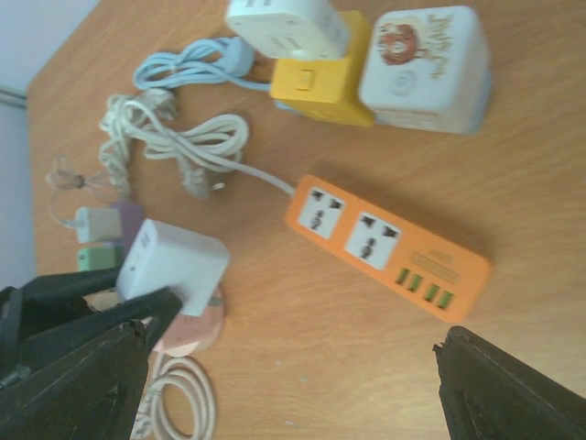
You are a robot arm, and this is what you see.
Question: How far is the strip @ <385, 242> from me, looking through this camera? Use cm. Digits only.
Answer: 26

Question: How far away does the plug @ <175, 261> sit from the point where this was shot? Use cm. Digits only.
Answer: 21

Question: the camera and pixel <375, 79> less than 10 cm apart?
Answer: No.

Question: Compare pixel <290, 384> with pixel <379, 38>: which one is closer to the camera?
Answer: pixel <379, 38>

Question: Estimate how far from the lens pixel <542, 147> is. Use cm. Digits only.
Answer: 24

